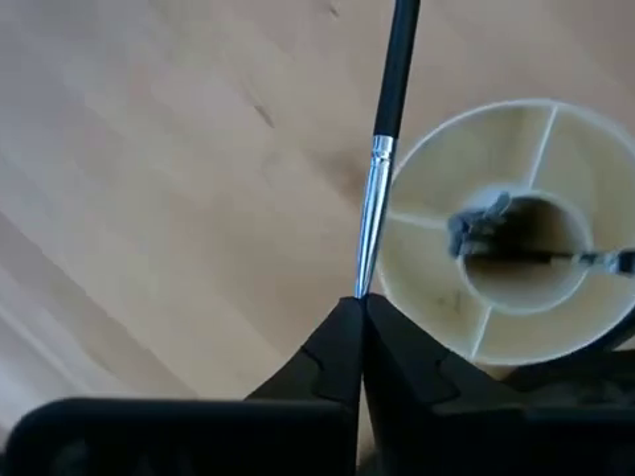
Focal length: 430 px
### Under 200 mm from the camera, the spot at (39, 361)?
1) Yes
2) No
2) No

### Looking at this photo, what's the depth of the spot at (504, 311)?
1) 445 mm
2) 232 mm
2) 232 mm

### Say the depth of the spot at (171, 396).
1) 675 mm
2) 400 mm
2) 400 mm

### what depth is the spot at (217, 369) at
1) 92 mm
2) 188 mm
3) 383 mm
3) 383 mm

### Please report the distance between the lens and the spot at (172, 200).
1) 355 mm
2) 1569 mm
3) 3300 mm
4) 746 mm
1) 355 mm

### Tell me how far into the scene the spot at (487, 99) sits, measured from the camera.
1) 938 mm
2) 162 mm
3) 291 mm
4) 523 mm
3) 291 mm

